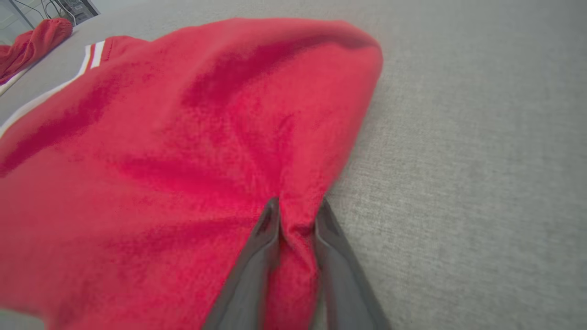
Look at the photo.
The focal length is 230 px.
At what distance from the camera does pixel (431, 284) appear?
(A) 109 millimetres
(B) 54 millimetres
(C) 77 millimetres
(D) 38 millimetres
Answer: C
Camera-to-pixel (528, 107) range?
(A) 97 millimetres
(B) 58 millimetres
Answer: A
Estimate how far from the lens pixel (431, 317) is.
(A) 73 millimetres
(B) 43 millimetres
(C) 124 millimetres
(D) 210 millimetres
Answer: A
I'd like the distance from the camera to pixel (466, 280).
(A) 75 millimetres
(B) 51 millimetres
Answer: A
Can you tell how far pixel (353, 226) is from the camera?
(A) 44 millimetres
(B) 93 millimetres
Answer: B
